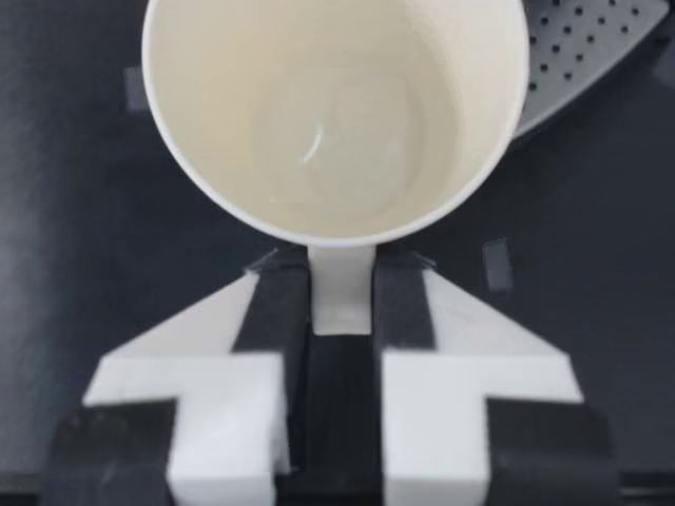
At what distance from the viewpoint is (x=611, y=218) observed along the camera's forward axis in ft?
0.912

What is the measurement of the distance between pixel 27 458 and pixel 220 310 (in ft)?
0.710

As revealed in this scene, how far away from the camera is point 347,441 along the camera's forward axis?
0.265 m

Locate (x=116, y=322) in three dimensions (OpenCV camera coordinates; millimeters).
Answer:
(-87, 24, 270)

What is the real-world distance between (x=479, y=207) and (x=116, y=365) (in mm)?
228

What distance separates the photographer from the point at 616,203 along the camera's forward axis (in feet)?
0.915

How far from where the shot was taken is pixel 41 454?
262 mm

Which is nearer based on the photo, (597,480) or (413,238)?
(597,480)

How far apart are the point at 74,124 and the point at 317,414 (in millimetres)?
157

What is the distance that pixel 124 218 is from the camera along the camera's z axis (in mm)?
275

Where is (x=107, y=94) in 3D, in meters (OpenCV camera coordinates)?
(-0.096, -0.071, 0.282)

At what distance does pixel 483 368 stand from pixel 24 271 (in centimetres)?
24.7

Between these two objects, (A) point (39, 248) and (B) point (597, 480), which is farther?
(A) point (39, 248)

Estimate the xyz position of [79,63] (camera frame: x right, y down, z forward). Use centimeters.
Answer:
(-10.8, -8.4, 28.4)

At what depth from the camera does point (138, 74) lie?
284 mm

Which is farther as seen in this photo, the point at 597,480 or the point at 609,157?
the point at 609,157

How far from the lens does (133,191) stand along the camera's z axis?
0.909ft

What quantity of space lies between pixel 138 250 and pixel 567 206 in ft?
0.583

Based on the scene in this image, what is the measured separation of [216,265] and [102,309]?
0.160 ft

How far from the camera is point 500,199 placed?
279 mm

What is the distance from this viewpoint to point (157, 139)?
281 millimetres
